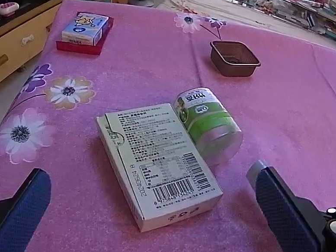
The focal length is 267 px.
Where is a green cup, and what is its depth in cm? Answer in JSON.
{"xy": [211, 125], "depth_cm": 24.4}
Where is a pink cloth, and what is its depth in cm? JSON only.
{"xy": [282, 118], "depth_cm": 33.4}
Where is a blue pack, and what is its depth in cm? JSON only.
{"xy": [85, 28], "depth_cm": 38.7}
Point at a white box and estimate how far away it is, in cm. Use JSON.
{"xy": [157, 164], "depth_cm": 22.3}
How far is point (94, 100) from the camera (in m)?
0.315
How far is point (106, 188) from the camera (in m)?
0.232
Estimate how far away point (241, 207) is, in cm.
23.0
